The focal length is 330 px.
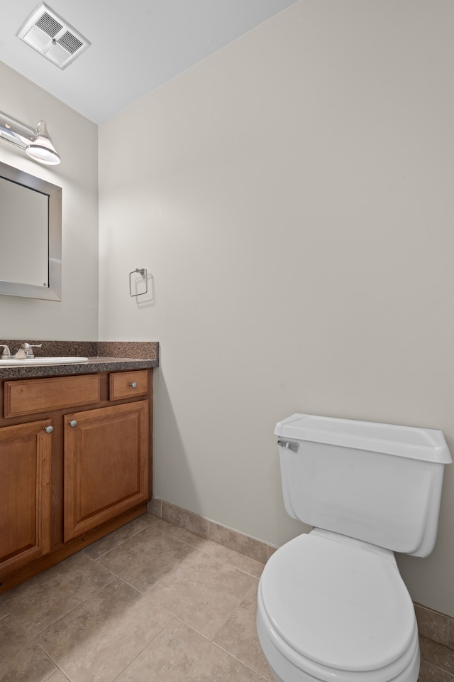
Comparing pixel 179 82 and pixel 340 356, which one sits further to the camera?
pixel 179 82

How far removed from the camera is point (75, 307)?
2.15 metres

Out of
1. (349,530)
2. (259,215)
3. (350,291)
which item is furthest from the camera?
(259,215)

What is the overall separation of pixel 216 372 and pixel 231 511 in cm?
70

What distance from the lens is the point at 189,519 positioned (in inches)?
71.0

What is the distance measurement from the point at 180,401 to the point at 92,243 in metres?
1.26

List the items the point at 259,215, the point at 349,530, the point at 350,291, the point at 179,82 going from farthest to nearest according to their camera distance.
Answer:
the point at 179,82
the point at 259,215
the point at 350,291
the point at 349,530

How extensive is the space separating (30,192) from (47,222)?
0.18 meters

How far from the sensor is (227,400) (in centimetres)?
166

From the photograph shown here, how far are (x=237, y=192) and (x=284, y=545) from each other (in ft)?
4.88

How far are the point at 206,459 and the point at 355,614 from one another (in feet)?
3.49

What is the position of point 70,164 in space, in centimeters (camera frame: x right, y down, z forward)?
(-100, -112, 211)

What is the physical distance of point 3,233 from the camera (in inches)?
70.2

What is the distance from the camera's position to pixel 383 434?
3.72 ft

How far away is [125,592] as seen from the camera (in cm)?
136

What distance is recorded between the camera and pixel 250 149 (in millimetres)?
1588

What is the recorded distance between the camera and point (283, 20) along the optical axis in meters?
1.50

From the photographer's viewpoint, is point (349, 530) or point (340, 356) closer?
point (349, 530)

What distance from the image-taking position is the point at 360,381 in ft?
4.26

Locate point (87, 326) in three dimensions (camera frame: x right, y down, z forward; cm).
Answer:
(-93, -10, 222)

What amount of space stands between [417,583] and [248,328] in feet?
3.82

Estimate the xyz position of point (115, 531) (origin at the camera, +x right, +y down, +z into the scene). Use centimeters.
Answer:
(-61, 103, 179)
